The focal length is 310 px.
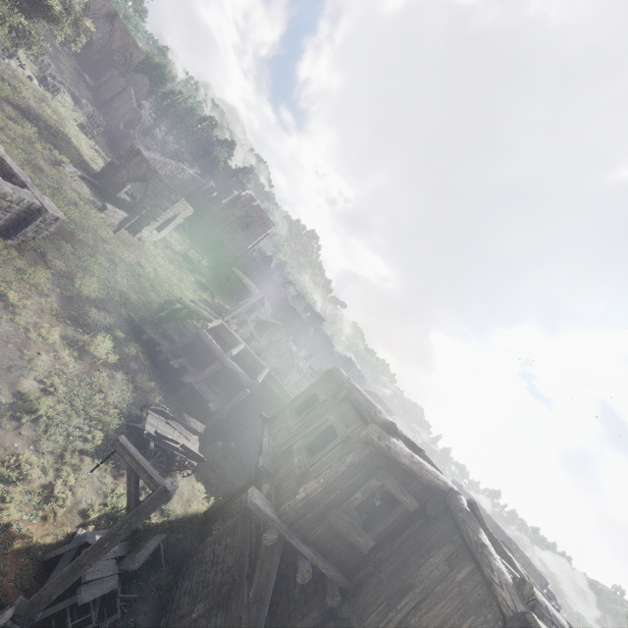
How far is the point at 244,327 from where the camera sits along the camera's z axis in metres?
22.3

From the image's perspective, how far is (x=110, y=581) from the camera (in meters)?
8.46

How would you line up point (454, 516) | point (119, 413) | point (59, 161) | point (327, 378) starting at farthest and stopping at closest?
1. point (59, 161)
2. point (119, 413)
3. point (327, 378)
4. point (454, 516)

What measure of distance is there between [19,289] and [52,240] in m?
5.18

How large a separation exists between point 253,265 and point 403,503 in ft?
156

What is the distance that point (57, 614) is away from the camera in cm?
739

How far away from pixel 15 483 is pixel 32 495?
0.72 m

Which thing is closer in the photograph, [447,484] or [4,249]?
[447,484]

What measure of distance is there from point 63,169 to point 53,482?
72.4 feet

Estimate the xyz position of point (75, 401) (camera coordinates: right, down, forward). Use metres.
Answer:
(-8.78, 3.23, 11.54)

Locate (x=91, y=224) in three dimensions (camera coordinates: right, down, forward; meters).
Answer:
(-14.76, -5.96, 20.86)

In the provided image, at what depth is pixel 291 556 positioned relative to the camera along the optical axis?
8.19 metres

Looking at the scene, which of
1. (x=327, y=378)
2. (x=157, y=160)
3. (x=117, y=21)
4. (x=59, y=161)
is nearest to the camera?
(x=327, y=378)

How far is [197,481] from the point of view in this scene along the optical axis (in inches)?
587

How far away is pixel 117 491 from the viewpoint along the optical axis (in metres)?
10.8

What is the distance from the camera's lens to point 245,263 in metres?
51.1

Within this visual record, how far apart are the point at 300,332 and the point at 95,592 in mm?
57381

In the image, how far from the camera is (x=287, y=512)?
20.6ft

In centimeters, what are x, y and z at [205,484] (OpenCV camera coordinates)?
(-535, 840, 1548)

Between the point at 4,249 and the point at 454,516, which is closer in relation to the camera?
the point at 454,516

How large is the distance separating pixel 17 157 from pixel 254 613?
1014 inches

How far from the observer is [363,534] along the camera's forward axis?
21.6ft
